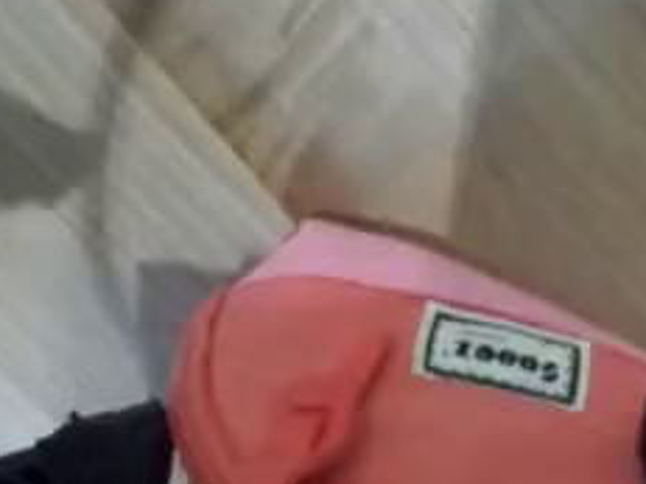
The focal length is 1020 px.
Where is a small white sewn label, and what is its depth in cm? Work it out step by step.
Pixel: (485, 351)
Opposite edges: (417, 336), (589, 375)
Size in pixels = √((589 - 417)² + (375 - 336)²) = 176 px
Actual size ≈ 3.9 cm
Depth = focal length · actual size / size in pixels = 1020 · 3.9 / 176 = 22.6 cm
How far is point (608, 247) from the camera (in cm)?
24.6
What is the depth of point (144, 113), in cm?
24.4
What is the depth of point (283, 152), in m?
0.245
